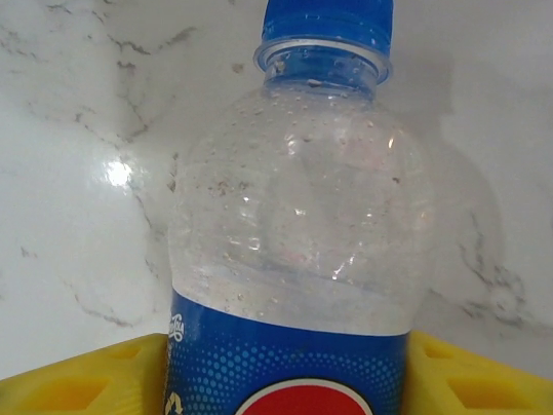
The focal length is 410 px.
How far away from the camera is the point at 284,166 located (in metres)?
0.075

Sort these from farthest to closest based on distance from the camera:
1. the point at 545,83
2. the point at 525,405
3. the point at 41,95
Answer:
the point at 41,95 > the point at 545,83 > the point at 525,405

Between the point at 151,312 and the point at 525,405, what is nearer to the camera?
the point at 525,405

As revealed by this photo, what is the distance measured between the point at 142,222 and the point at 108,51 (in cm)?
6.0

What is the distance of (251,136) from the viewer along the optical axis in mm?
79

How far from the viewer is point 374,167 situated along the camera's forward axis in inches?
3.01

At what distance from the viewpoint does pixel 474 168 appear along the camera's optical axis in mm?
119

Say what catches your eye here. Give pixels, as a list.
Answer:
- clear blue-capped bottle (301, 237)

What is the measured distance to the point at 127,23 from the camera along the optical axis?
0.136 meters

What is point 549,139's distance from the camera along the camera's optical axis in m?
0.116

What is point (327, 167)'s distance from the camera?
0.074 metres

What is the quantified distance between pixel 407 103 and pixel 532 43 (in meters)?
0.039

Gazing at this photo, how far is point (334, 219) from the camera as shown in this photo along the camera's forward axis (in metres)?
0.072

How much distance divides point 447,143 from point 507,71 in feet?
0.089

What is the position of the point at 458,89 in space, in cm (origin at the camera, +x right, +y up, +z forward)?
(5.5, 3.5, 12.0)

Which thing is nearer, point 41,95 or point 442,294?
point 442,294

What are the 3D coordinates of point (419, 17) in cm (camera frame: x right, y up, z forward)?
(4.4, 5.8, 12.2)

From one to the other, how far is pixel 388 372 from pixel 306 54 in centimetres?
6.4
